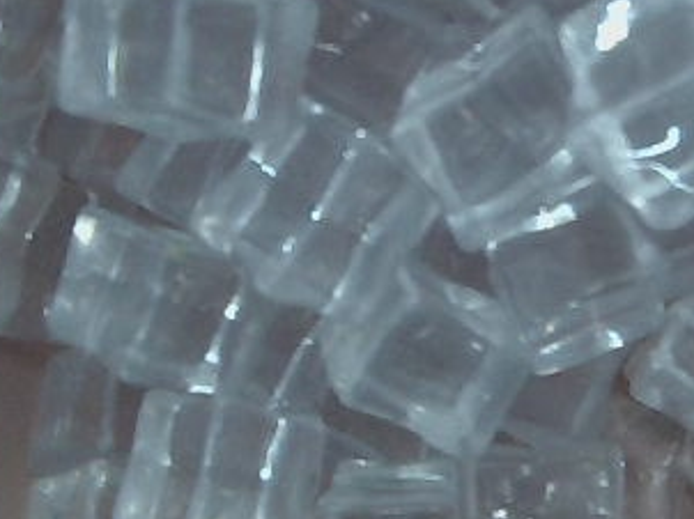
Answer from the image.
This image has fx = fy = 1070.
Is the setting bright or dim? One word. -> Dim
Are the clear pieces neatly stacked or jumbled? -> They are jumbled together at different angles.
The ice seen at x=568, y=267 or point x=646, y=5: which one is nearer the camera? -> Point x=646, y=5 is nearer the lens.
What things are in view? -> A pile of clear, ice-like cubes fills the view.
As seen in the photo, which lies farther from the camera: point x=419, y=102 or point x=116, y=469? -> The farther one is point x=116, y=469.
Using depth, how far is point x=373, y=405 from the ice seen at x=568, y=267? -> I'd say 34 millimetres.
